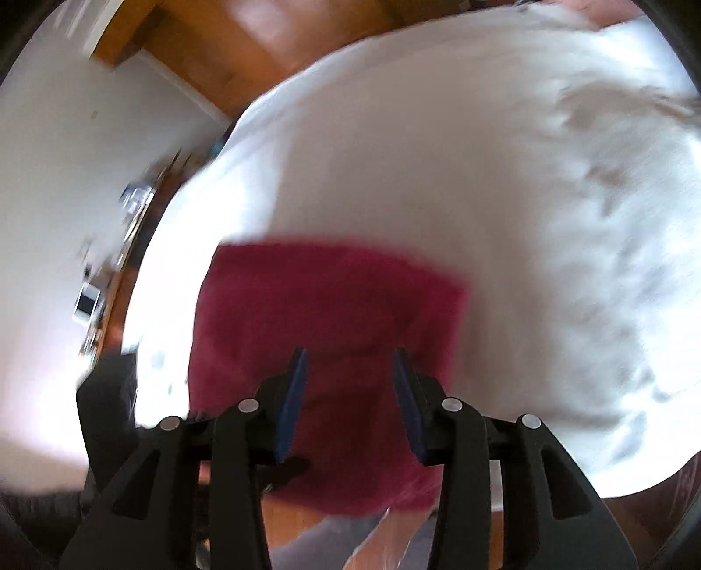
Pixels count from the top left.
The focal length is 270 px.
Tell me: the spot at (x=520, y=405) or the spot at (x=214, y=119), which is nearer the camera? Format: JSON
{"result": "spot at (x=520, y=405)"}
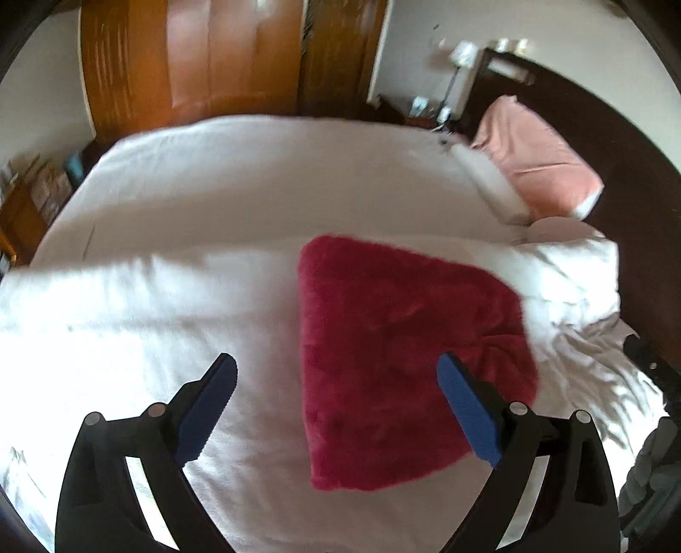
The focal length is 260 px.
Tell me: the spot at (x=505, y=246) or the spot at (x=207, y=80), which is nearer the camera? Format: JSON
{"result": "spot at (x=505, y=246)"}
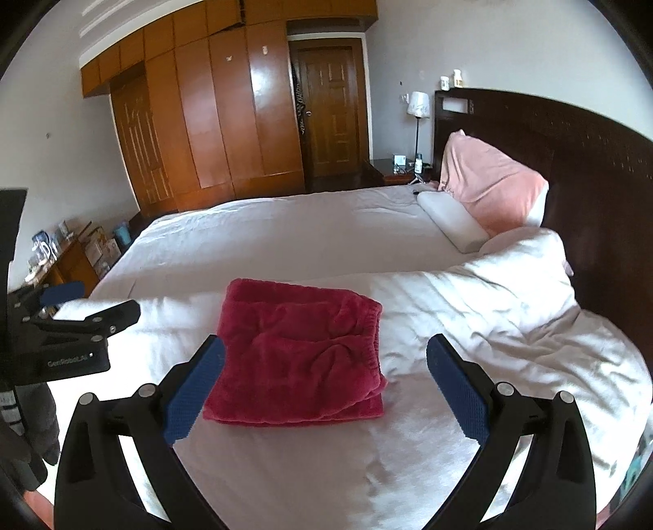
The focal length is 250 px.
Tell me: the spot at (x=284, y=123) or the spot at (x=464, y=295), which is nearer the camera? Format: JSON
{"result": "spot at (x=464, y=295)"}
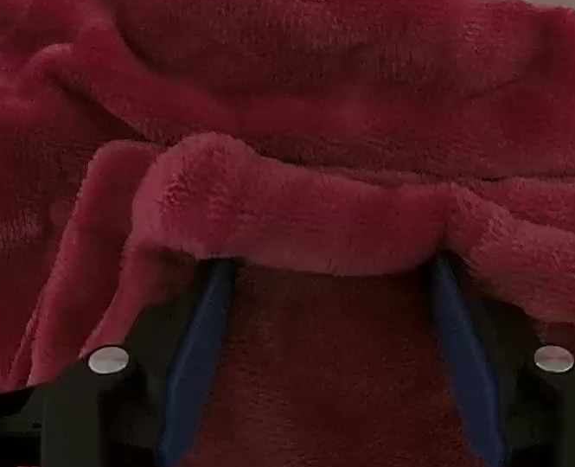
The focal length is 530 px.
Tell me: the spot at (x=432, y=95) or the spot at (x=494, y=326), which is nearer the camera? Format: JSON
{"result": "spot at (x=494, y=326)"}
